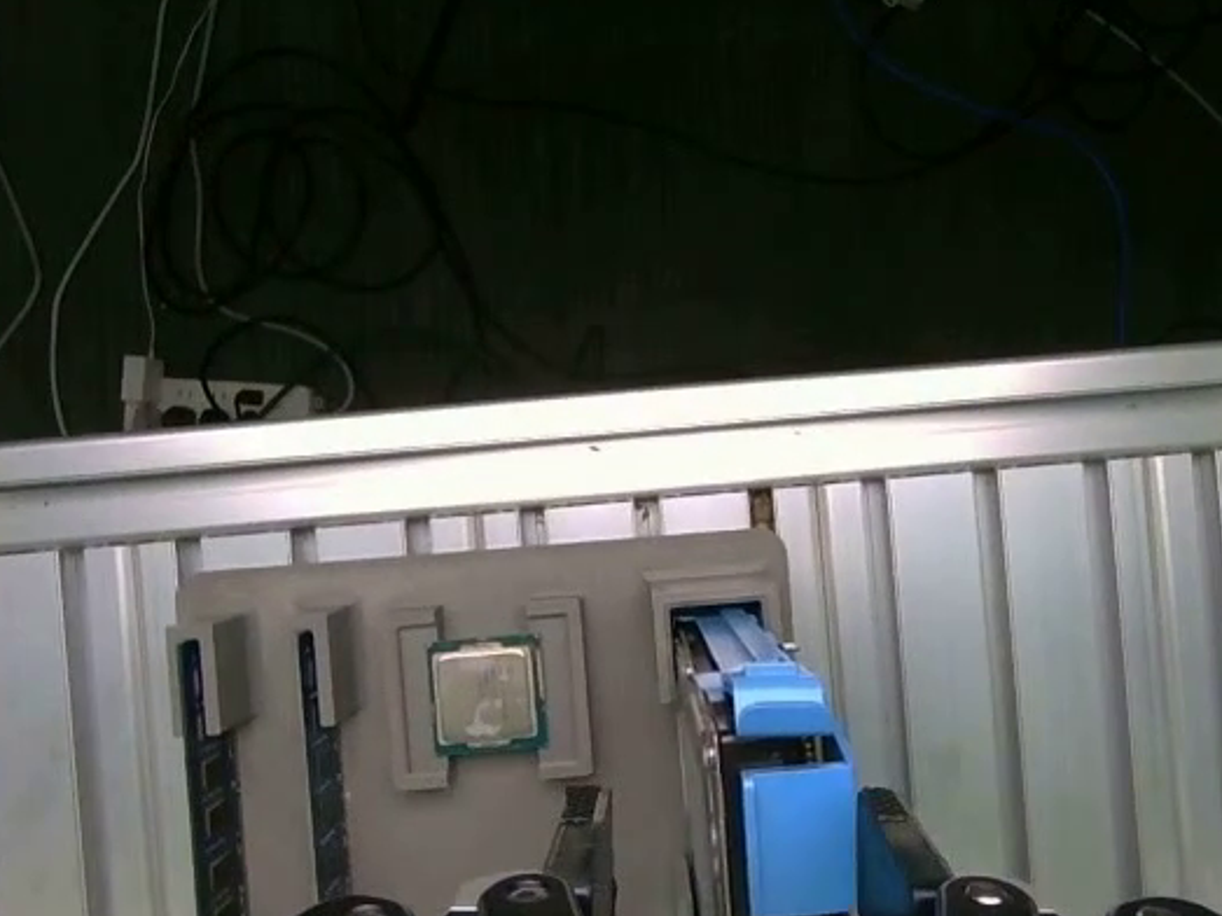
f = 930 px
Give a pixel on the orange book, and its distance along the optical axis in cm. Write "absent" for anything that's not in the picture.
absent

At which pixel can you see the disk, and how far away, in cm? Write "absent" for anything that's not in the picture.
(786, 837), 16 cm

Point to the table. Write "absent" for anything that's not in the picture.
(1101, 599)

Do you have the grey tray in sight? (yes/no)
yes

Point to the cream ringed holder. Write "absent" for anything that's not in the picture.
absent

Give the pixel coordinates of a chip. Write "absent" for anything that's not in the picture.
(487, 697)

